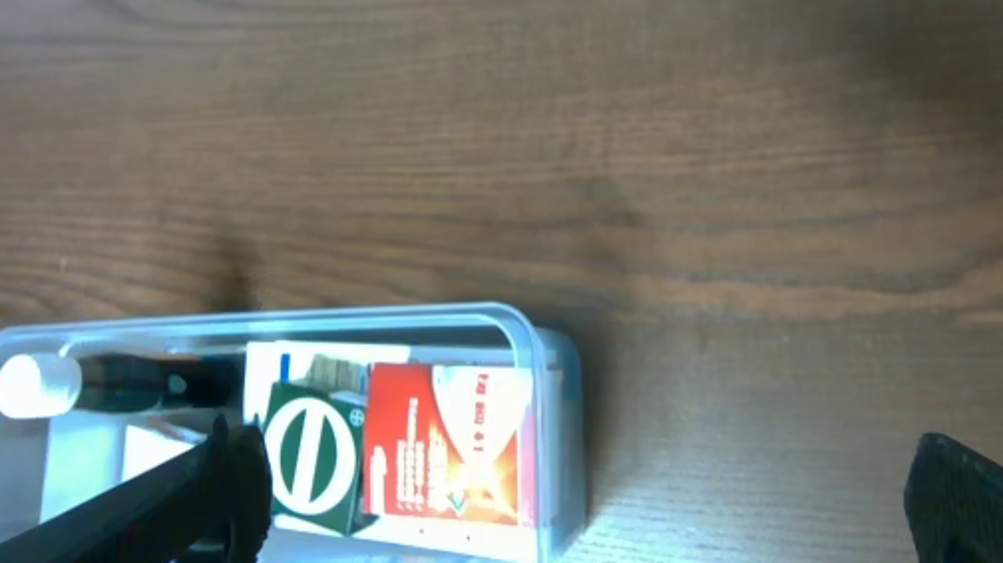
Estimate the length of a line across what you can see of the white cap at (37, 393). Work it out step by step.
Real size ≈ 3.0 cm
Endpoints: (37, 355), (37, 416)
Apparent size = 416 - 355 = 61 px
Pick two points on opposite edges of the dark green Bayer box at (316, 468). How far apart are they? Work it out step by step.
Real size ≈ 6.4 cm
Endpoints: (312, 390), (319, 524)
Apparent size = √((319 - 312)² + (524 - 390)²) = 134 px
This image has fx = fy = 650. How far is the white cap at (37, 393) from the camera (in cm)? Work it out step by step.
Distance from the camera = focal length · real size / apparent size = 650 · 3.0 / 61 = 32.0 cm
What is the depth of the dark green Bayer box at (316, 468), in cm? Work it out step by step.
Distance from the camera = focal length · real size / apparent size = 650 · 6.4 / 134 = 31.0 cm
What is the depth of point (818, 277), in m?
0.312
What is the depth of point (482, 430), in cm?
28.4
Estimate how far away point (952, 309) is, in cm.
29.2
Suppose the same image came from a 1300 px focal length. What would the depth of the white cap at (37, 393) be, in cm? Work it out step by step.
Distance from the camera = focal length · real size / apparent size = 1300 · 3.0 / 61 = 63.9 cm
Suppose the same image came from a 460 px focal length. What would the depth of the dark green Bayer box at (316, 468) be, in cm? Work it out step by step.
Distance from the camera = focal length · real size / apparent size = 460 · 6.4 / 134 = 22.0 cm
